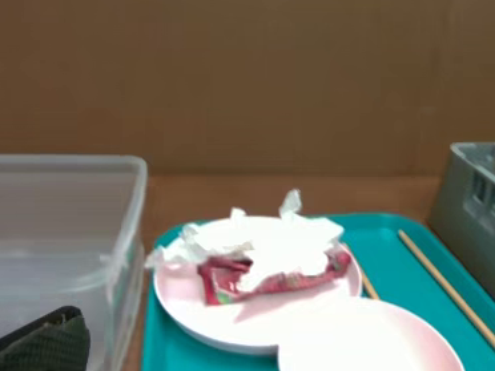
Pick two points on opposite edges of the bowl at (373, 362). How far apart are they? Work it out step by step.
Real span: about 11.9 cm
Edge pixels: (278, 356), (457, 356)
Apparent span = 457 - 278 = 179 px
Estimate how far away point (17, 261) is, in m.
0.41
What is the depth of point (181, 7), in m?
0.54
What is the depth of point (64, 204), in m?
0.41
